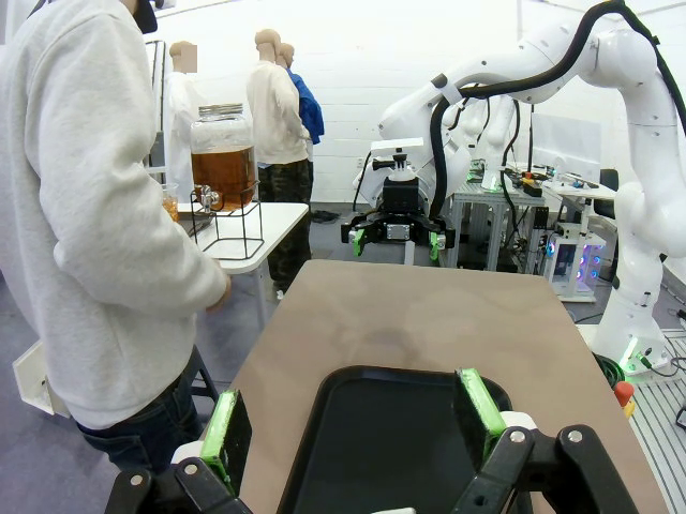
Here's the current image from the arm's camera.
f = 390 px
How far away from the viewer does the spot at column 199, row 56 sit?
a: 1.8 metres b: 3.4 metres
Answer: b
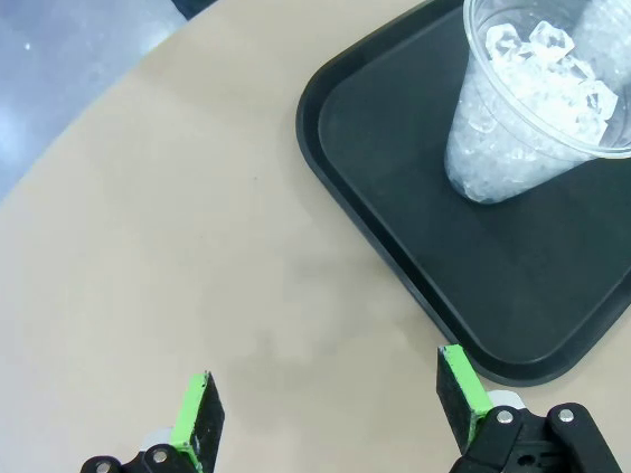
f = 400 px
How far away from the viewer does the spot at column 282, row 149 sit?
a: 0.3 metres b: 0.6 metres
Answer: a
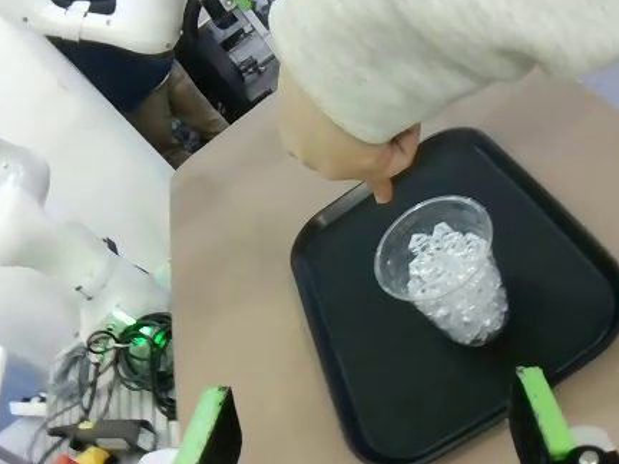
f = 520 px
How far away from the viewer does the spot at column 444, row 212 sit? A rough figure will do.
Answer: 0.4 metres
